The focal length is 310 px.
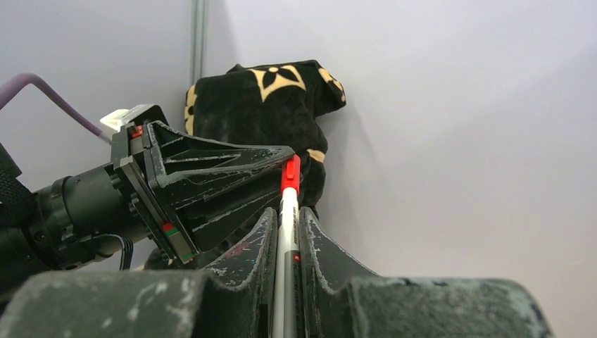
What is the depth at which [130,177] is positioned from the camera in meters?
0.165

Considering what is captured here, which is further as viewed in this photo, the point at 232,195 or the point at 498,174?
the point at 498,174

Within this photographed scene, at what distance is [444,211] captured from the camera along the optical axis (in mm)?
704

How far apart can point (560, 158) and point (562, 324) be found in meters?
0.358

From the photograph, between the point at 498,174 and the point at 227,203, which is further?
the point at 498,174

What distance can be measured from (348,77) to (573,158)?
19.31 inches

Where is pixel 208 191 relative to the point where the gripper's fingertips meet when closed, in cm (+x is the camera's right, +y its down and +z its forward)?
(-4.9, -0.8, 3.1)

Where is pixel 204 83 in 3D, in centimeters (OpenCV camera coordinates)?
(-23.0, -21.3, 74.0)

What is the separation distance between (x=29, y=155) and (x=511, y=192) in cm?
95.0

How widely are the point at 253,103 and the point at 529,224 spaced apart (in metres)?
0.638

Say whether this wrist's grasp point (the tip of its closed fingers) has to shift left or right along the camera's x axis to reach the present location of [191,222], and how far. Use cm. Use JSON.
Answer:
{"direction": "left", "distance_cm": 6.4}

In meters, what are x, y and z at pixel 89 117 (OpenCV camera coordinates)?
(-0.438, -0.113, 0.631)

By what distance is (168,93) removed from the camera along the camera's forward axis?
0.805 meters

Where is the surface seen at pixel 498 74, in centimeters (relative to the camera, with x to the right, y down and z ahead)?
(40.8, -19.6, 61.6)

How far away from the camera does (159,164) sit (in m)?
0.179

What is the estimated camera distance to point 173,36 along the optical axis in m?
0.788

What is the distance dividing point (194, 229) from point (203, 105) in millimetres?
577

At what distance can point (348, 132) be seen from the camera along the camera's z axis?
0.766 metres

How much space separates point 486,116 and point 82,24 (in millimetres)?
836

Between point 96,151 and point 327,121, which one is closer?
point 96,151

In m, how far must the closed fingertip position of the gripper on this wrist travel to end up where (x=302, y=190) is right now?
0.529

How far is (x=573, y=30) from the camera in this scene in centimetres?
55.7

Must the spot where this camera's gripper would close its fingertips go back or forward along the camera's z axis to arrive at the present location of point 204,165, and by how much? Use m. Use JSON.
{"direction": "forward", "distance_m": 0.049}

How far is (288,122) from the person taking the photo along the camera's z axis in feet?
2.176

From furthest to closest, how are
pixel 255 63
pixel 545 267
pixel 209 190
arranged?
pixel 255 63 > pixel 545 267 > pixel 209 190

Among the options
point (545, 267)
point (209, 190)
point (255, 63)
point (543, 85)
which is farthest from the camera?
point (255, 63)

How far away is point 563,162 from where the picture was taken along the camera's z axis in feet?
1.960
